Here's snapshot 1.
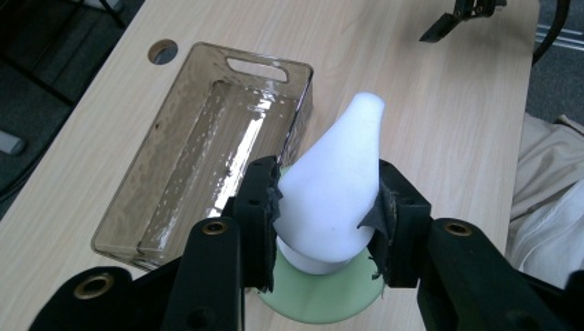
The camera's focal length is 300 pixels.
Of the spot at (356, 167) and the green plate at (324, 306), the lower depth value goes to the spot at (356, 167).
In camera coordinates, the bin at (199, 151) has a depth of 0.401 metres.
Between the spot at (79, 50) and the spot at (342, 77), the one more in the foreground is the spot at (342, 77).
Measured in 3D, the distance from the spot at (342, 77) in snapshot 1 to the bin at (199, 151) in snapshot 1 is 0.222 metres.
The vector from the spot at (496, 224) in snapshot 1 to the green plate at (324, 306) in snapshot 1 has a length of 0.306 metres.
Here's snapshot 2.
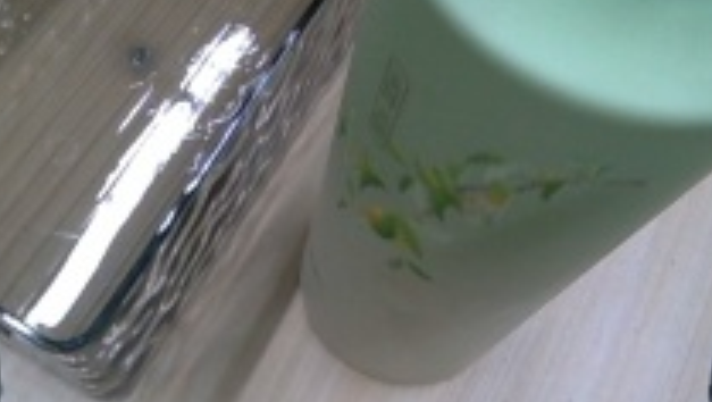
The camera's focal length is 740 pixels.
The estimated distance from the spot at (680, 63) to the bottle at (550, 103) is 0.019 metres.
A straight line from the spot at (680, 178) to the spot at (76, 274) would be 0.215 metres long.
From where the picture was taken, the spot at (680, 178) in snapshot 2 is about 0.128 metres away.
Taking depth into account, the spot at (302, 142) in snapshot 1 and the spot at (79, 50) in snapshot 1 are 1.469 metres apart.
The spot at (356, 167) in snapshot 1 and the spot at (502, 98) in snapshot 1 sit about 0.402 metres from each other.
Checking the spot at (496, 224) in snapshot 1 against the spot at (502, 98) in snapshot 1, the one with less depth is the spot at (496, 224) in snapshot 1.
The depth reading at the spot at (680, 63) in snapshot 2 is 0.112 metres.
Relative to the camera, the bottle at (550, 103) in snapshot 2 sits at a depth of 0.115 metres.
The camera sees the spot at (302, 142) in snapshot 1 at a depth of 0.393 metres.
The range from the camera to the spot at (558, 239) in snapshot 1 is 0.343 metres.
